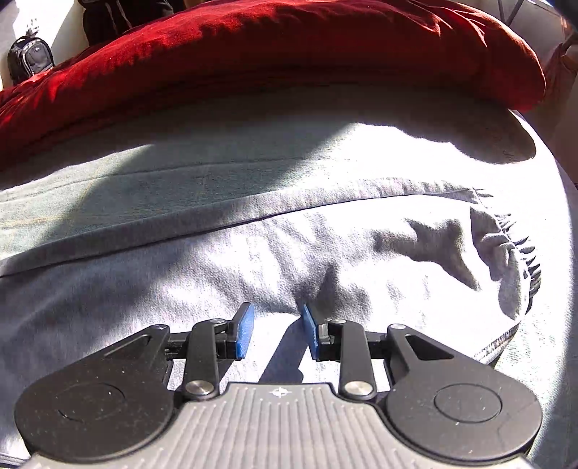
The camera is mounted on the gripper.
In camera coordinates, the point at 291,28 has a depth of 28 centimetres.
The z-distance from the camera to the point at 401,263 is 17 centimetres.
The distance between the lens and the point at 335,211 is 20 centimetres.
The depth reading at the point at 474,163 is 24 centimetres.
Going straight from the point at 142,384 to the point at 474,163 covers 34 centimetres.
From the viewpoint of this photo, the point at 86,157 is 30 centimetres away.
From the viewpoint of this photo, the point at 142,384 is 5 centimetres away.
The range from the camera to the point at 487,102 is 35 centimetres.
